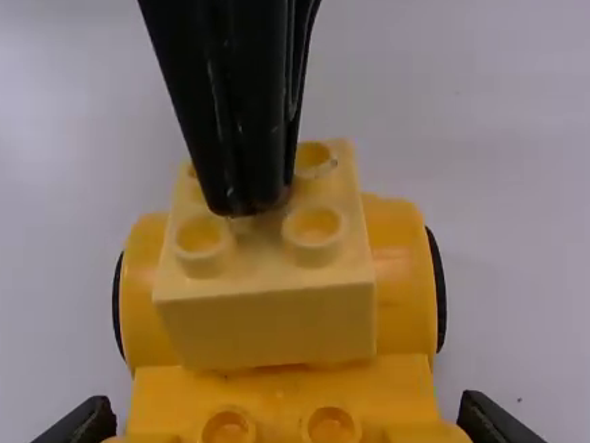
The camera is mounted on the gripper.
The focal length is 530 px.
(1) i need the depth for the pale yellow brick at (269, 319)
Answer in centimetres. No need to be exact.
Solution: The camera is separated from the pale yellow brick at (269, 319) by 8cm.
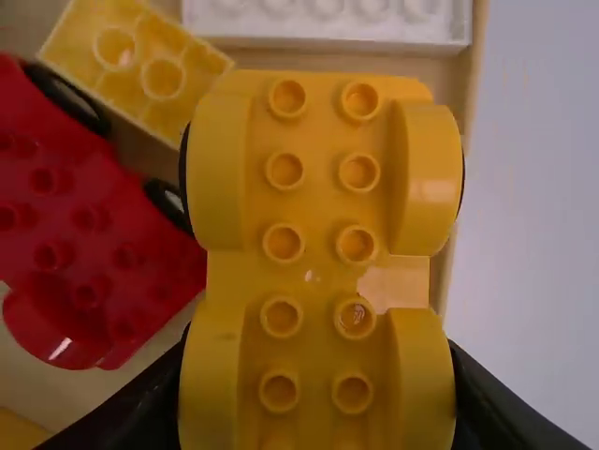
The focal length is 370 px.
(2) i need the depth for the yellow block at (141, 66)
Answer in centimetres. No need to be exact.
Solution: The camera is separated from the yellow block at (141, 66) by 11cm.
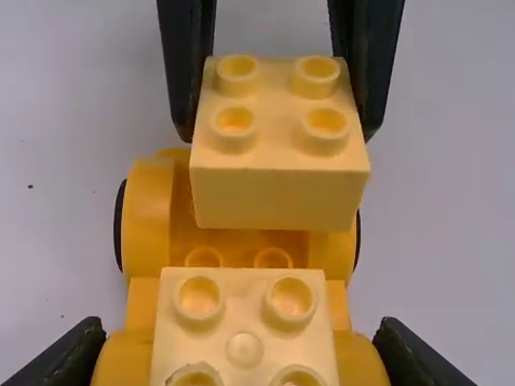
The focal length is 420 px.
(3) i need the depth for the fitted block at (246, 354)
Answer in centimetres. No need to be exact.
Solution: The camera is separated from the fitted block at (246, 354) by 7cm.
